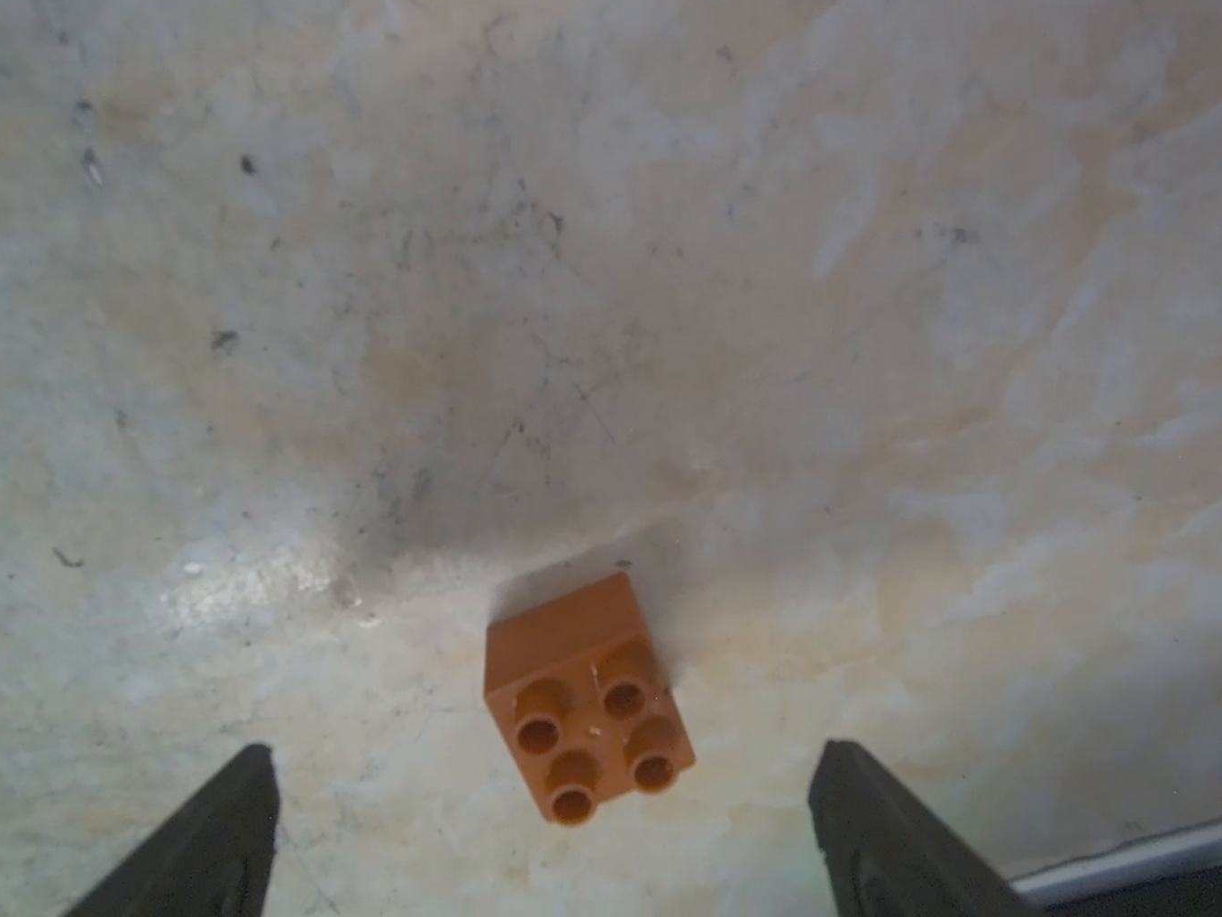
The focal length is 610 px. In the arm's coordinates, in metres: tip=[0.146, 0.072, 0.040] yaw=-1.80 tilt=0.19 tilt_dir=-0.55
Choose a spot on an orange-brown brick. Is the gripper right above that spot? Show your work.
Orange-brown brick: pixel (576, 689)
Where the gripper would land: (556, 689)
Offset right in the picture ≈ 0.003 m
Offset up in the picture ≈ 0.000 m
Picture right, in the arm's axes = (cos(yaw), sin(yaw)) = (cos(-1.80), sin(-1.80)) = (-0.227, -0.974)
Picture up, in the arm's axes = (-sin(yaw), cos(yaw)) = (0.974, -0.227)
Move = offset right * picture right + offset up * picture up = 0.003 * (-0.227, -0.974) + 0.000 * (0.974, -0.227) = (-0.001, -0.003) m
New position = tip + move = (0.146, 0.072) + (-0.001, -0.003) = (0.145, 0.069) m
Distance to move = sqrt((-0.001)^2 + (-0.003)^2) = 0.003 m
Lined up (within 0.02 m)? 0.003 < 0.02, so yes
